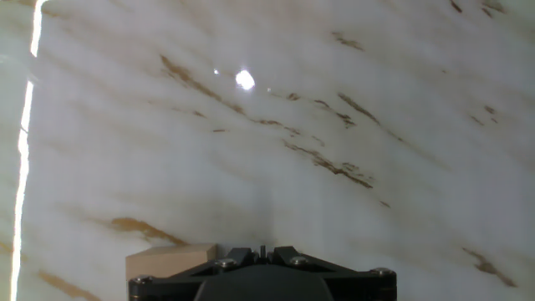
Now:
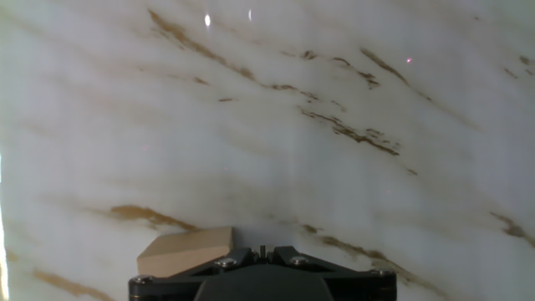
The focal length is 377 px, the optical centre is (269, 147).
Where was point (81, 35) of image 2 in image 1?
[104, 73]
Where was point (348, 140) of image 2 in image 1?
[326, 171]
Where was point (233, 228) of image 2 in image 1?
[217, 244]
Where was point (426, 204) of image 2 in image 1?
[397, 235]
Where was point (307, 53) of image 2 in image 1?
[291, 95]
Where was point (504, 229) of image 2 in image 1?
[476, 265]
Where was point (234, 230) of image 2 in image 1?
[217, 245]
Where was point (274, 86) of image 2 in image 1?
[262, 121]
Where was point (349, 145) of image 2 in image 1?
[327, 176]
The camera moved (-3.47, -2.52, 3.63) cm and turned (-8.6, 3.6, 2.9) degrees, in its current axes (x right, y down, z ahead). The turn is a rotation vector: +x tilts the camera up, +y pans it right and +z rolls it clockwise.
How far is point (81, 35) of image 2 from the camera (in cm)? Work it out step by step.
In image 1: (104, 73)
Lens distortion: small
With the camera's turn undone = (104, 73) rotated by (8.6, -3.6, -2.9) degrees = (62, 18)
Shift in x = 62 - 81 = -19 px
Pixels from centre = 62 - 269 = -207 px
Depth = (focal length * move right - pixels from centre * move ahead) / shift = (377 * (-3.47) - (-207) * 3.63) / (-19) = (-1308.19 - (-751.41)) / (-19) = -556.78 / (-19) = 29.3 cm
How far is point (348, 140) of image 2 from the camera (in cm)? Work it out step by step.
In image 1: (326, 171)
Lens distortion: small
With the camera's turn undone = (326, 171) rotated by (8.6, -3.6, -2.9) degrees = (302, 112)
Shift in x = 302 - 348 = -46 px
Pixels from centre = 302 - 269 = 33 px
Depth = (focal length * move right - pixels from centre * move ahead) / shift = (377 * (-3.47) - 33 * 3.63) / (-46) = (-1308.19 - 119.79) / (-46) = -1427.98 / (-46) = 31.0 cm
